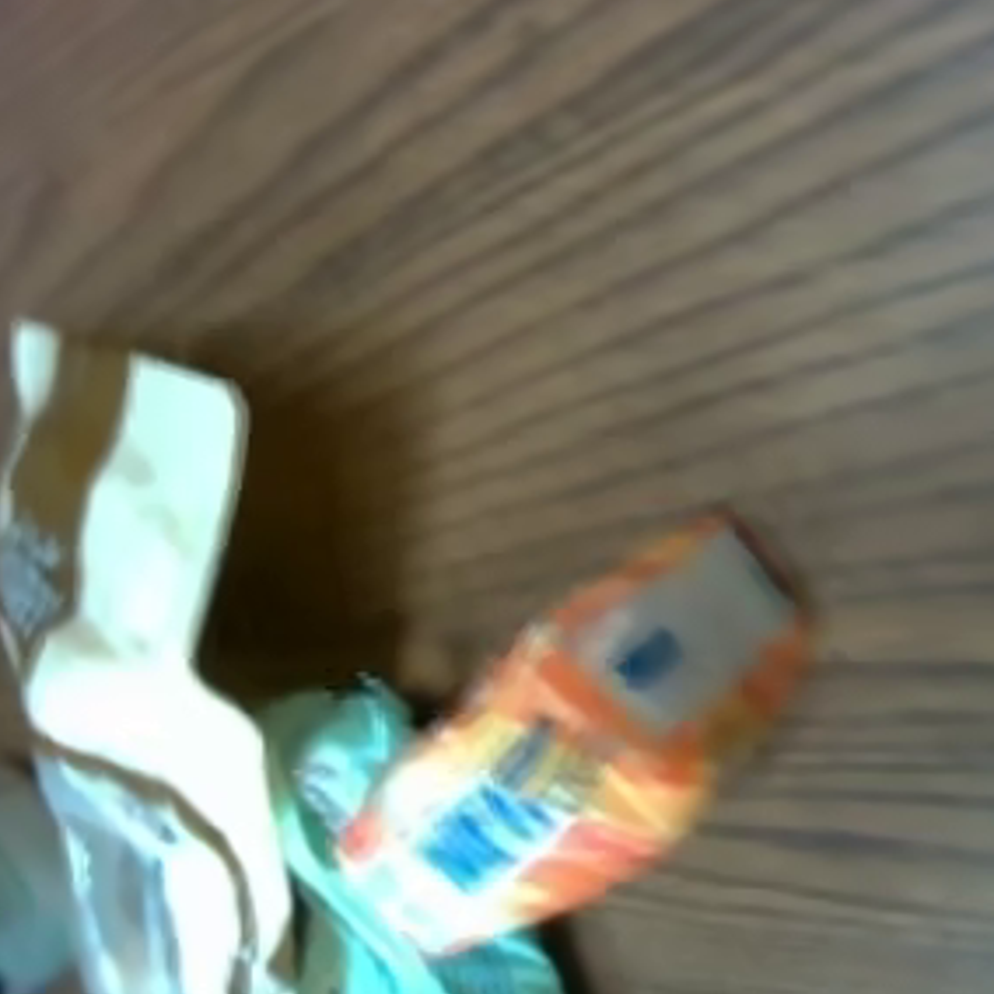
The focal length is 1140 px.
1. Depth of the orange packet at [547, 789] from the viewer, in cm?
15.5
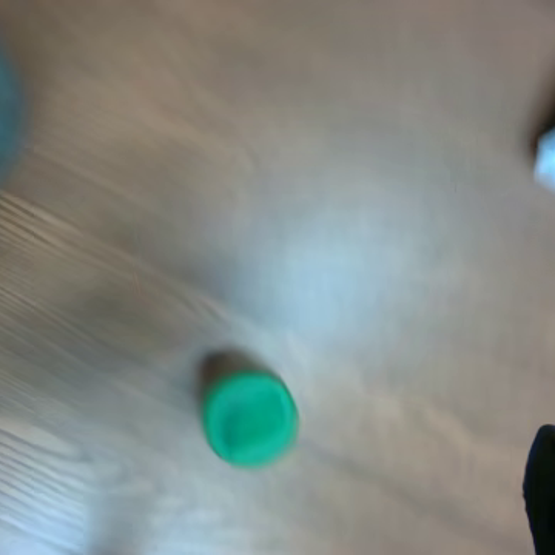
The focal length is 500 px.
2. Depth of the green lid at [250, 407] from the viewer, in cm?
34.6
